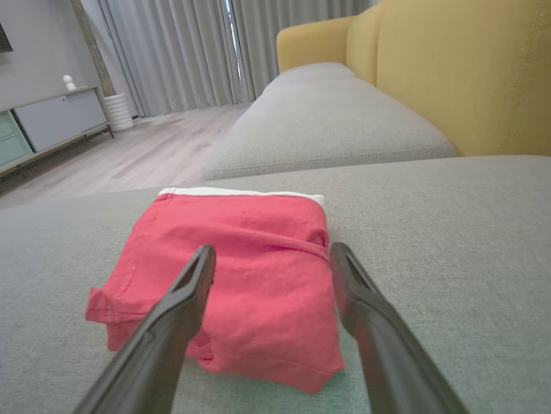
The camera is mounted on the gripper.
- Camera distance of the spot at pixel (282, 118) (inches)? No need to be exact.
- approximately 31 inches
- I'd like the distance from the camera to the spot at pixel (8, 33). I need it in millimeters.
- approximately 2239 millimeters
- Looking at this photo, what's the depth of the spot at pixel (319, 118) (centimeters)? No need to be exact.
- approximately 73 centimeters
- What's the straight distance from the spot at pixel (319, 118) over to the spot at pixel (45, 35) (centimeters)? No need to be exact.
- approximately 322 centimeters
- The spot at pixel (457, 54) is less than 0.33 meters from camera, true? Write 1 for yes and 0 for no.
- 0
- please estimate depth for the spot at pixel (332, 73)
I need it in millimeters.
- approximately 1679 millimeters
